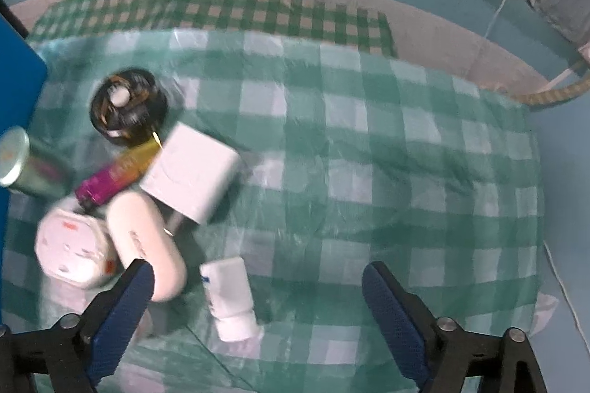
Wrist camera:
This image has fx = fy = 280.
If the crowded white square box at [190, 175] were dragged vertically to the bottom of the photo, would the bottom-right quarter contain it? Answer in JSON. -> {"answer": "no"}
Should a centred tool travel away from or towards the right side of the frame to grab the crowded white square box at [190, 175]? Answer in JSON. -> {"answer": "away from"}
